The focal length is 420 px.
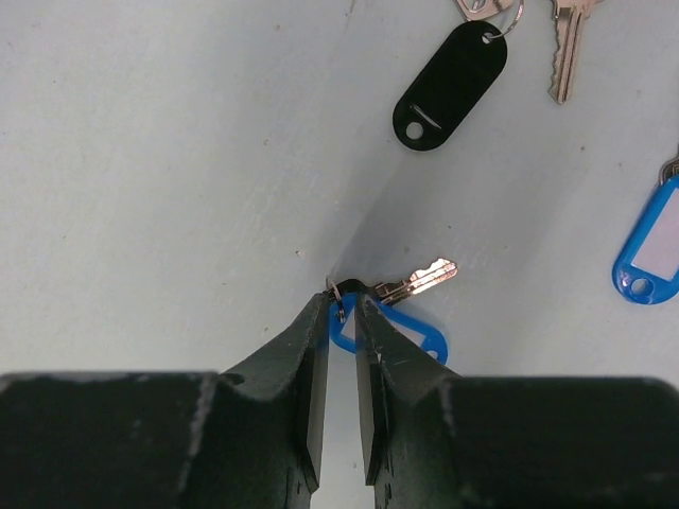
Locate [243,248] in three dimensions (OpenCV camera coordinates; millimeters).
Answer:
(-39, -3, 159)

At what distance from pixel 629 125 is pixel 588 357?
0.280ft

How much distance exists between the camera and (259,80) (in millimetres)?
151

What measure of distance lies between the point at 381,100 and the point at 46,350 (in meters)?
0.169

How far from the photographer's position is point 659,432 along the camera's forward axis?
3.2 cm

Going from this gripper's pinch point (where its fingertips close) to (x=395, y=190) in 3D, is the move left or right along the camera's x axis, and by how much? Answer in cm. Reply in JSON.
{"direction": "right", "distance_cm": 2.0}

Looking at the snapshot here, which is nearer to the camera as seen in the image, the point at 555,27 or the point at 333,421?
the point at 555,27

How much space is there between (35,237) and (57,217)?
1.3cm

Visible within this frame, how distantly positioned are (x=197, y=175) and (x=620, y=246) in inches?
6.23

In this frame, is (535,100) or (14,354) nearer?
(535,100)

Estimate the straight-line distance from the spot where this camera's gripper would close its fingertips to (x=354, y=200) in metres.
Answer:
0.038

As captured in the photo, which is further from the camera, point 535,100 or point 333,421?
point 333,421

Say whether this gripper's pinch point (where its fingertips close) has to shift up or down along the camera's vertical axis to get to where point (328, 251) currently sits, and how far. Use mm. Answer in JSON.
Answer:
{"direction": "up", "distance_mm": 19}

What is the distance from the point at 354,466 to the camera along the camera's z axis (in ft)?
0.553

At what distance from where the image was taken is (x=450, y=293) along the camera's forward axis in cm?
15.6

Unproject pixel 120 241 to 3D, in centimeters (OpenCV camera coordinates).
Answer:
(-8.8, -0.6, 16.3)

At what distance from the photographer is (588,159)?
0.146 metres

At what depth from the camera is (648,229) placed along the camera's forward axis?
14.4 centimetres

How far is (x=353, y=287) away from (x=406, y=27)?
0.312ft

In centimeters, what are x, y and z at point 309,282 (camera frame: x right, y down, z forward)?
(-1.3, 1.0, 15.9)

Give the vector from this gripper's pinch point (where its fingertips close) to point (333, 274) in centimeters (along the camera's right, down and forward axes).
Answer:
(-0.3, -1.1, 0.9)

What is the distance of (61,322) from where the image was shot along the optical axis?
16.9cm

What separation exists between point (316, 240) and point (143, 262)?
0.070 meters

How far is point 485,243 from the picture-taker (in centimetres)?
15.3

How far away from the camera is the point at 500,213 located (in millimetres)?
151
